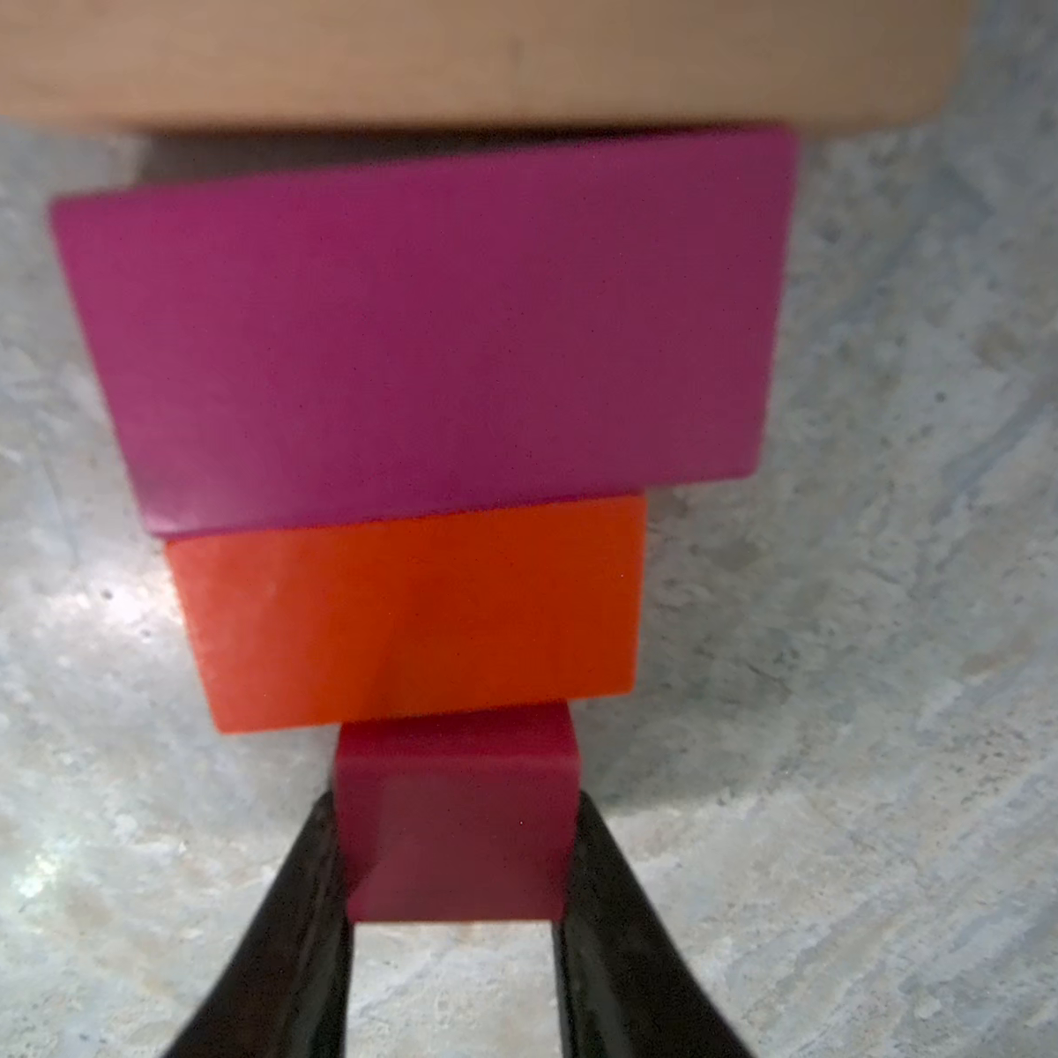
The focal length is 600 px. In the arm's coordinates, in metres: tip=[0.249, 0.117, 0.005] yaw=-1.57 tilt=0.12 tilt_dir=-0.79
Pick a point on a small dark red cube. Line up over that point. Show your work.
Small dark red cube: pixel (458, 786)
Going straight down, the gripper lands at: (451, 863)
Gap right in the image ≈ -0.001 m
Gap up in the image ≈ 0.026 m
Image right, in the arm's axes = (cos(yaw), sin(yaw)) = (cos(-1.57), sin(-1.57)) = (0.001, -1.000)
Image up, in the arm's axes = (-sin(yaw), cos(yaw)) = (1.000, 0.001)
Move = gap right · image right + gap up · image up = -0.001 · (0.001, -1.000) + 0.026 · (1.000, 0.001) = (0.026, 0.001) m
Goal = tip + move = (0.249, 0.117) + (0.026, 0.001) = (0.275, 0.118) m
Length of the move = √(0.026² + 0.001²) = 0.026 m
Lined up already (within 0.02 m)? 0.026 ≥ 0.02, so no
